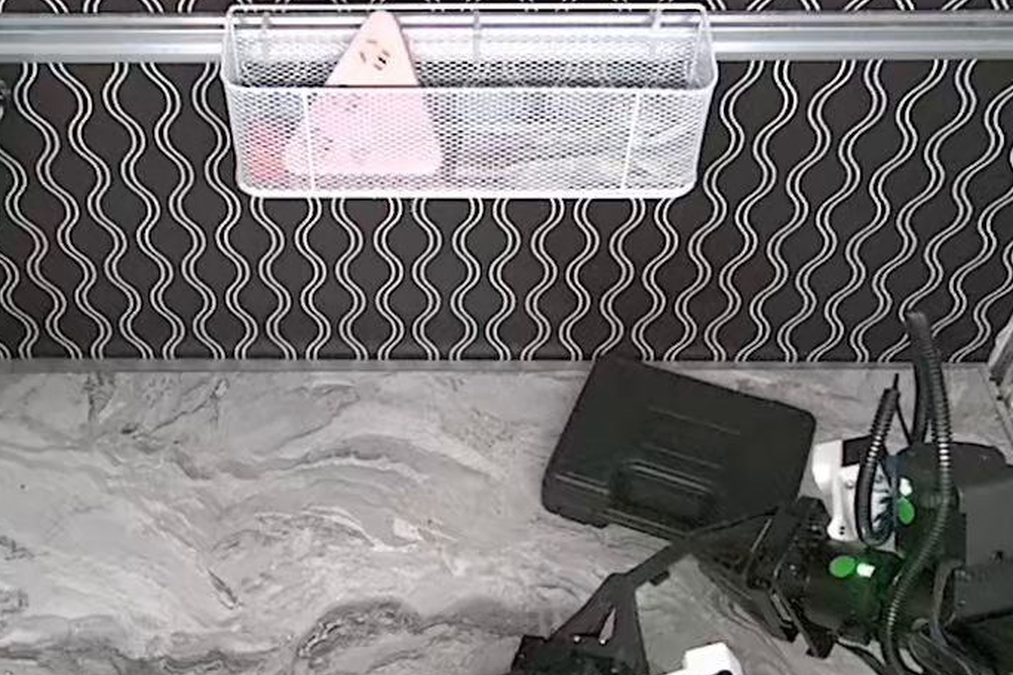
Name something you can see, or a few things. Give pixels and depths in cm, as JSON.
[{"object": "black plastic tool case", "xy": [642, 448], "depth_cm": 109.0}]
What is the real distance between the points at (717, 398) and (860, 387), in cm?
19.9
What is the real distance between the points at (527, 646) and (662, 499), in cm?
37.1
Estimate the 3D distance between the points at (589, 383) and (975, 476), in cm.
57.6
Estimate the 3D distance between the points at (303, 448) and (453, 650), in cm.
27.8
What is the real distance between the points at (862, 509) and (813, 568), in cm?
5.6
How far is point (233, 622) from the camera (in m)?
1.03
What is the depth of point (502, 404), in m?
1.20
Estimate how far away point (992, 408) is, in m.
1.21
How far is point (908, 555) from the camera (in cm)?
63.5
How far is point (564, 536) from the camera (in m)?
1.09
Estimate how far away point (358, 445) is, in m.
1.16
